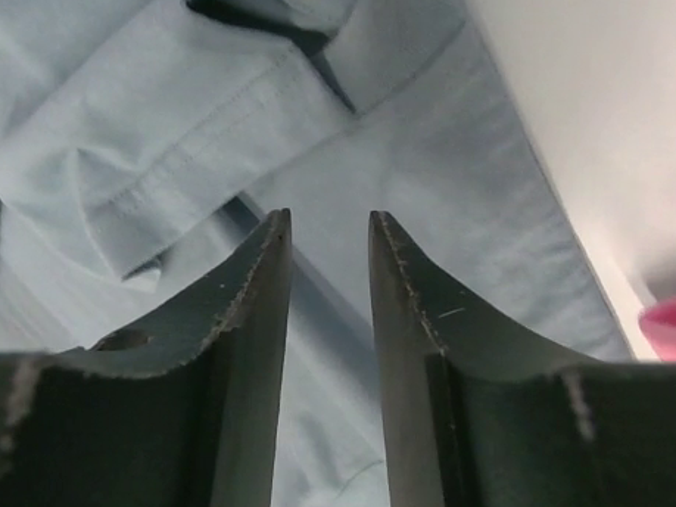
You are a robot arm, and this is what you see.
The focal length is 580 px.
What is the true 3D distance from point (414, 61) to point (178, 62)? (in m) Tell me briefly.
approx 0.075 m

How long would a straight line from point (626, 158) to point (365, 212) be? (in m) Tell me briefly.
~0.077 m

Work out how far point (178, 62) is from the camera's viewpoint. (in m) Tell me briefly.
Estimated at 0.174 m.

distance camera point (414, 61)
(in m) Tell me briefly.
0.145 m.

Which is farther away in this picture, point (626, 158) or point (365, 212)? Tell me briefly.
point (365, 212)

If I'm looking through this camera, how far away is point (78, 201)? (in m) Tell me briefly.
Approximately 0.218 m.

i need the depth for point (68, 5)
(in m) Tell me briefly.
Approximately 0.192 m.

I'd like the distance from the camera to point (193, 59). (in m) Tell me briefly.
0.171 m or so.

